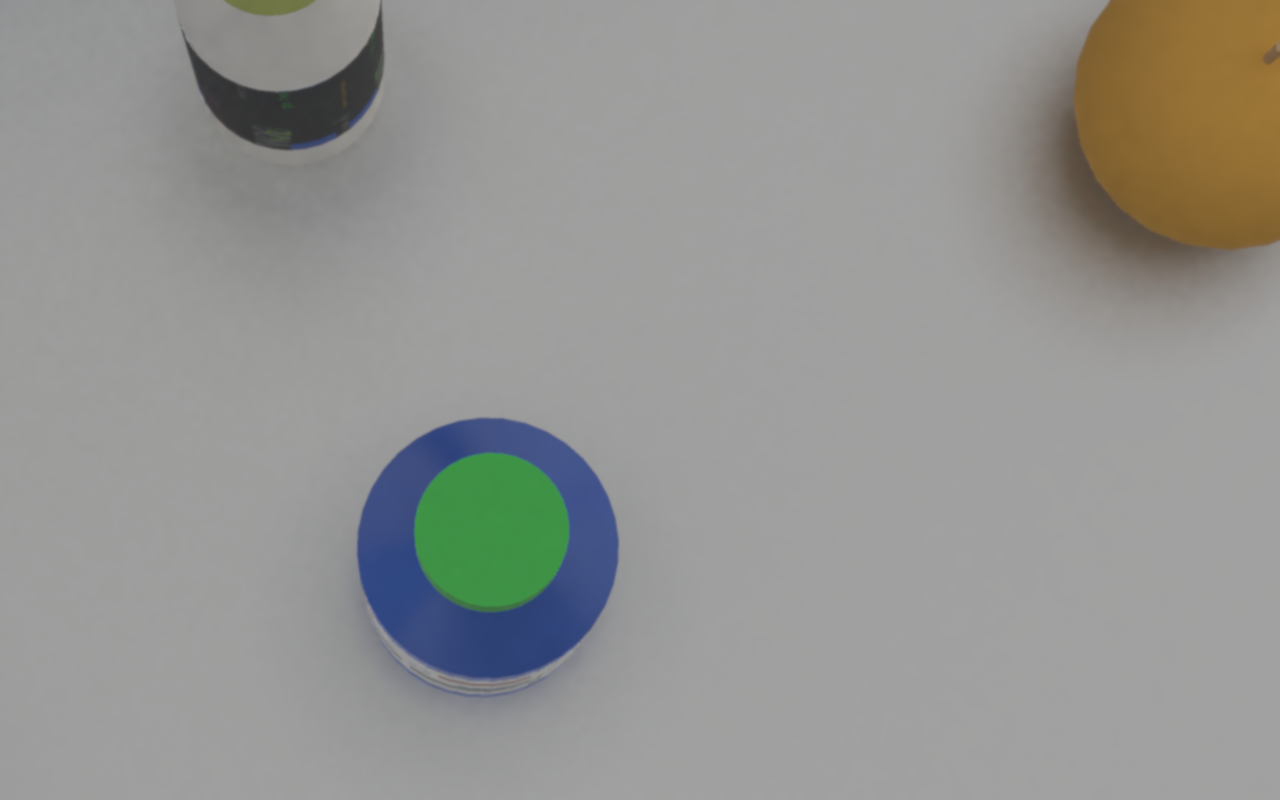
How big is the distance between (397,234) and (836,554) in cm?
12.7

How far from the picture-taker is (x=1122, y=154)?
2.163 ft

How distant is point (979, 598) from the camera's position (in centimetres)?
68.8

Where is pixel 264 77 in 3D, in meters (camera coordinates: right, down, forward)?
(-0.078, -0.067, 0.613)

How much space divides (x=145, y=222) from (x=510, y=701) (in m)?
0.140

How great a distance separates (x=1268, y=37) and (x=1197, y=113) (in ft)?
0.074

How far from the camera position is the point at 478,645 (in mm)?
593

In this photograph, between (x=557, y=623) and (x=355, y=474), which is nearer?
(x=557, y=623)

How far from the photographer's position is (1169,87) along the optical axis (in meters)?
0.648

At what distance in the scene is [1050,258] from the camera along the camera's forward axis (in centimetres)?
70.1

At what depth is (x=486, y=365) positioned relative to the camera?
687 mm

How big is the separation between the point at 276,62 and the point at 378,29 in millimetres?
36

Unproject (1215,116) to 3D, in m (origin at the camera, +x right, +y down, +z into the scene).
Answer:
(0.126, -0.062, 0.645)

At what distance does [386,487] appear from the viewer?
1.972 feet

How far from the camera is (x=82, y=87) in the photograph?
690 mm

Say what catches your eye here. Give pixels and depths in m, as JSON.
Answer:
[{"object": "bottle", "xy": [486, 555], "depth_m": 0.571}]

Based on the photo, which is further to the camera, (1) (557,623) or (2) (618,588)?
(2) (618,588)

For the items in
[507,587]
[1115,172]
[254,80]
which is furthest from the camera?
[1115,172]
